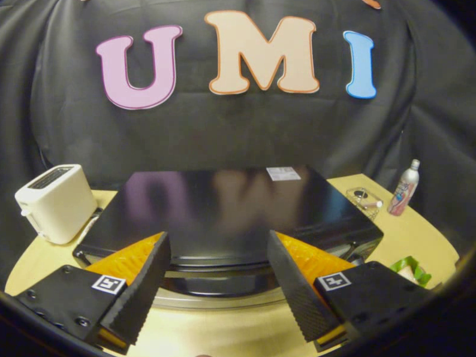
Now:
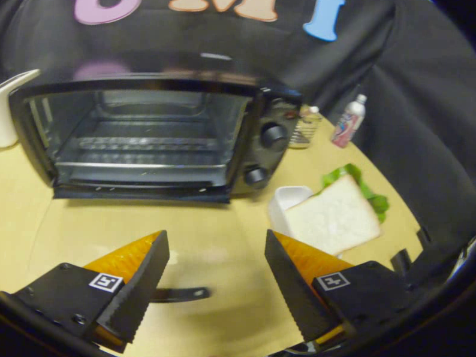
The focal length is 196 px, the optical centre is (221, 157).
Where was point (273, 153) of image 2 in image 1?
hidden
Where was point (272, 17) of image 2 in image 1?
[315, 85]
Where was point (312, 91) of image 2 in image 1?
[363, 158]
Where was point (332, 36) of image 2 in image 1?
[372, 90]
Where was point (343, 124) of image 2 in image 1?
[400, 195]
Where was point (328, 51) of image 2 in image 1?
[372, 109]
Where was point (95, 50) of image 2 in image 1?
[137, 140]
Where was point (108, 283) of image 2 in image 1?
on the gripper
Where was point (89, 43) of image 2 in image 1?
[131, 132]
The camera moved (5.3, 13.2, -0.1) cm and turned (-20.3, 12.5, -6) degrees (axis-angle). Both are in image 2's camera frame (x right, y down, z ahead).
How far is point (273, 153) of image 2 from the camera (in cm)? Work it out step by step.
Match in image 1: hidden, so can't triangulate
Depth: about 24.8 cm
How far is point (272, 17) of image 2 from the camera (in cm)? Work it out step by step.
Match in image 1: (315, 85)
Lens distortion: too large to triangulate
Depth: about 49.4 cm
